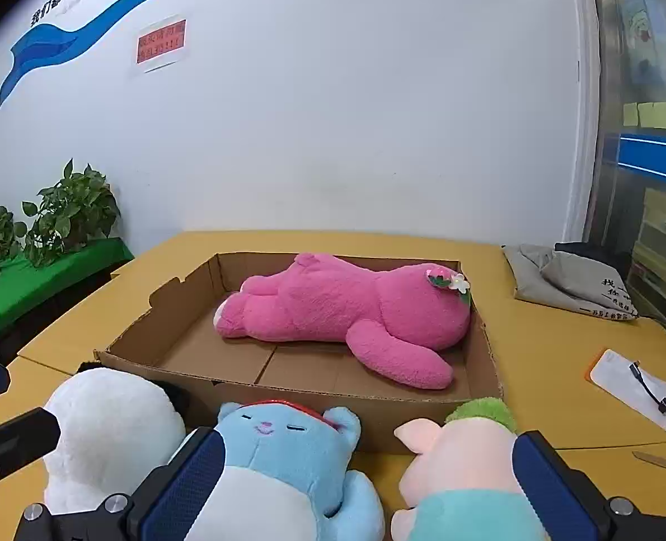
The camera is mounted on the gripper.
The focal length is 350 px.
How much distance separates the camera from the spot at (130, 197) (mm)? 1175 mm.
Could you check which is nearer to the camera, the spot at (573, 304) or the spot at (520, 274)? The spot at (573, 304).
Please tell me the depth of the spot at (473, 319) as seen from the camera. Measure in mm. 408 mm.
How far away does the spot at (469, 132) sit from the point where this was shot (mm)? 886 mm.
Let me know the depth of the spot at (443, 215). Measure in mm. 991 mm.
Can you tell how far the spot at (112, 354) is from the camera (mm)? 350 mm.
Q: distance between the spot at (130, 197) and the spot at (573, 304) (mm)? 1466 mm.
